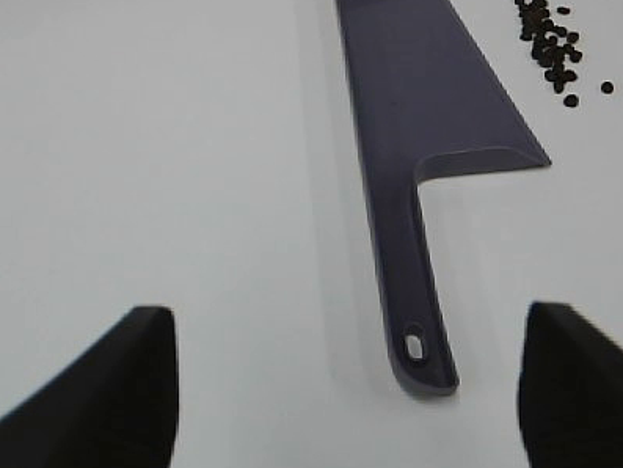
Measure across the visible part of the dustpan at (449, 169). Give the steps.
True span ≈ 11.6 cm
Opposite edges: (362, 183), (547, 155)
Apparent span = sqrt((547 - 362)^2 + (183 - 155)^2) = 187 px
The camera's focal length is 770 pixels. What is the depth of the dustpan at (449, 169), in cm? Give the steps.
Distance from the camera = focal length * true span / apparent span = 770 * 11.6 / 187 = 47.8 cm
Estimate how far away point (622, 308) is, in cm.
40.9
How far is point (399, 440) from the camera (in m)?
0.366
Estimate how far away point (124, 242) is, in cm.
44.2
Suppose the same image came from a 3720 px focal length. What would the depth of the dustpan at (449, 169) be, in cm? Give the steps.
Distance from the camera = focal length * true span / apparent span = 3720 * 11.6 / 187 = 230.8 cm
